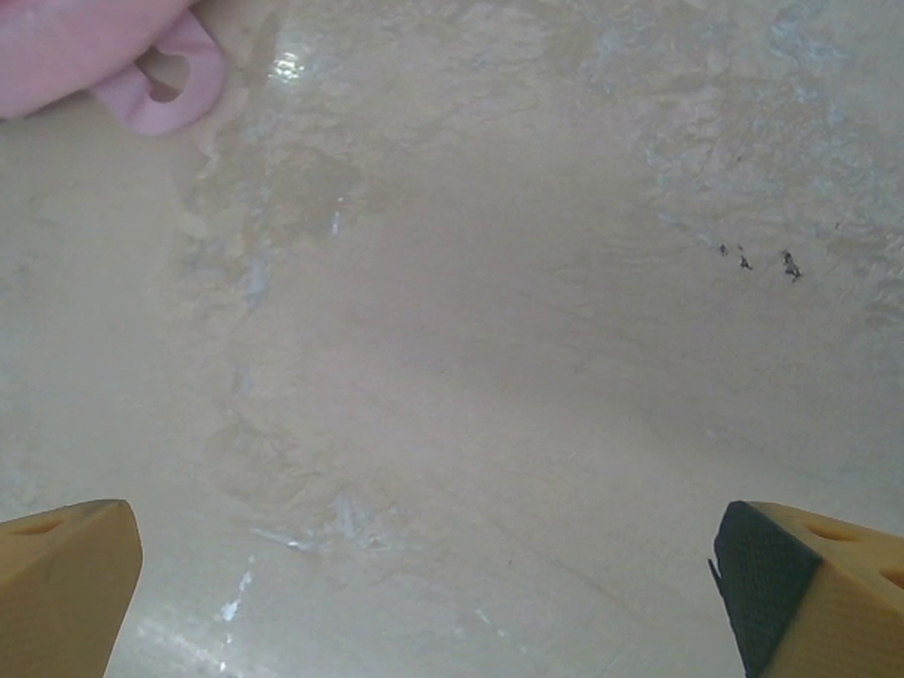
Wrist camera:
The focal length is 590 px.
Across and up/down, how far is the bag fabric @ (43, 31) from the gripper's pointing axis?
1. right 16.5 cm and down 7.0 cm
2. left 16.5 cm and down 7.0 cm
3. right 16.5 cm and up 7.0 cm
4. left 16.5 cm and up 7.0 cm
4.
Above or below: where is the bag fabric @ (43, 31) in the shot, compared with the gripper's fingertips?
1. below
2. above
2.
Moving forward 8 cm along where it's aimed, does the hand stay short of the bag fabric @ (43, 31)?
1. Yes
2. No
1.
